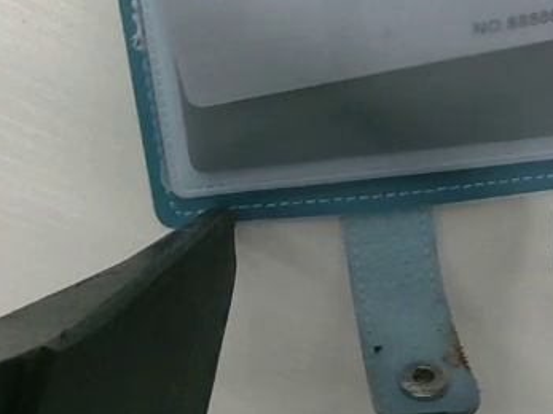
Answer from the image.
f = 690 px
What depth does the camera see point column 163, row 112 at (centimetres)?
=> 14.1 centimetres.
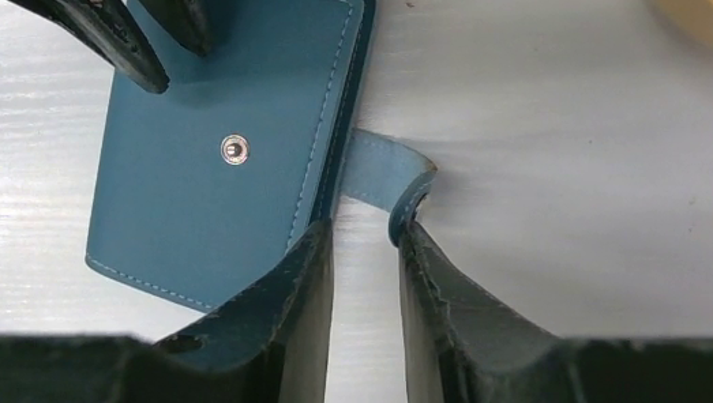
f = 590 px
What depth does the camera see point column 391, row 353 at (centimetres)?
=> 19.8 centimetres.
